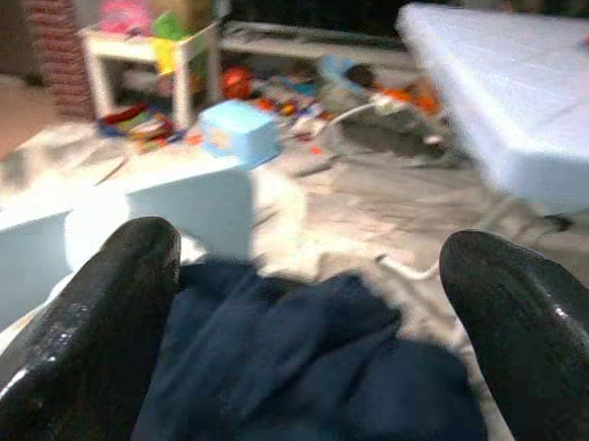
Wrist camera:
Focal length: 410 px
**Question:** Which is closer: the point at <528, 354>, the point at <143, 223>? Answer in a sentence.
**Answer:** Of the point at <528, 354> and the point at <143, 223>, the shallower in depth is the point at <528, 354>.

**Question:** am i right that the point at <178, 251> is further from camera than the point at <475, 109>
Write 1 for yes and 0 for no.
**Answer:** 0

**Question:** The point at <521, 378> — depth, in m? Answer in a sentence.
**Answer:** Judging by eye, the point at <521, 378> is 0.072 m from the camera.

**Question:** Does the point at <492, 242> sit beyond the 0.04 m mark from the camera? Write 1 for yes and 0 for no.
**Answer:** 1

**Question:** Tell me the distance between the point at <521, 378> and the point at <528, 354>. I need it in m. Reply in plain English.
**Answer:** Straight-line distance, the point at <521, 378> to the point at <528, 354>: 0.005 m.

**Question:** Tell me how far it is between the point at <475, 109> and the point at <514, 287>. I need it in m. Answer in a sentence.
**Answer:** The real-world distance between the point at <475, 109> and the point at <514, 287> is approximately 0.429 m.

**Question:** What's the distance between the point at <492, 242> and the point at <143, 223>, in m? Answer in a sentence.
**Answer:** A straight line from the point at <492, 242> to the point at <143, 223> would be 0.074 m long.

